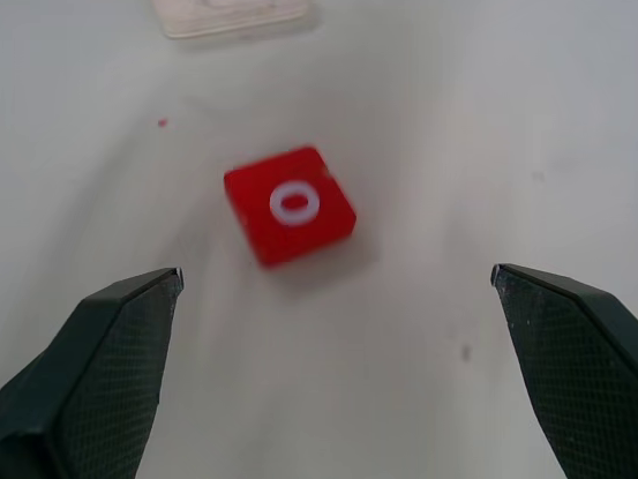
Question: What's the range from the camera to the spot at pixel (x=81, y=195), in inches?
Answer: It's about 6.3 in away.

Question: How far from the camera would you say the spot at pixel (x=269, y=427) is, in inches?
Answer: Estimated at 5.0 in.

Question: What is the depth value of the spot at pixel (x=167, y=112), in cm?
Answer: 17.7 cm or so.

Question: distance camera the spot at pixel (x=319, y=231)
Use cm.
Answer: It's roughly 14.9 cm from the lens.

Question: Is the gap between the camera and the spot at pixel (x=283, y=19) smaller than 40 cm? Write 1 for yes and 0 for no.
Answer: 1

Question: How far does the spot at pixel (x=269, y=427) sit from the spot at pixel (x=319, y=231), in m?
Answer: Roughly 0.061 m in a straight line.

